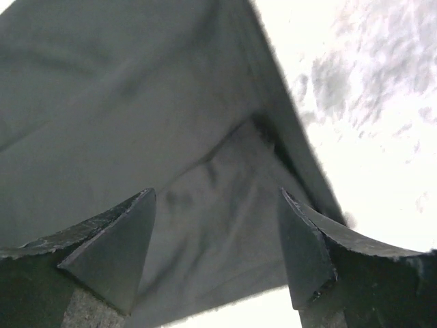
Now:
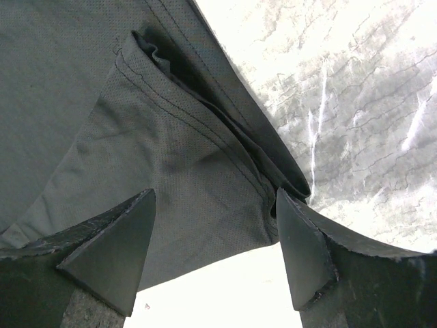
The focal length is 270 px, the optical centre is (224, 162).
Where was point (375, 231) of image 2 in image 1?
out of view
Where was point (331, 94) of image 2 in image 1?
hidden
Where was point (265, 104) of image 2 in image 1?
hidden
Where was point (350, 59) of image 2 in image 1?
hidden
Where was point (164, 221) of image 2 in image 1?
out of view
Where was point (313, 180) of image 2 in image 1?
hidden
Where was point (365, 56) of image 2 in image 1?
hidden
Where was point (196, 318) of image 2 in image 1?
out of view
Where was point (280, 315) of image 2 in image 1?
out of view
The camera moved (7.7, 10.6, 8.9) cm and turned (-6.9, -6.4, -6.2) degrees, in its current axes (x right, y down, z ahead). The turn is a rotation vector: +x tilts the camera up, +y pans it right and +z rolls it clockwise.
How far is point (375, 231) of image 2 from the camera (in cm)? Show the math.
Match in image 1: out of view, so can't triangulate
Estimated depth ≈ 15.7 cm
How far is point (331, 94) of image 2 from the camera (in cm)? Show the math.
Match in image 1: hidden, so can't triangulate
Estimated depth ≈ 13.3 cm
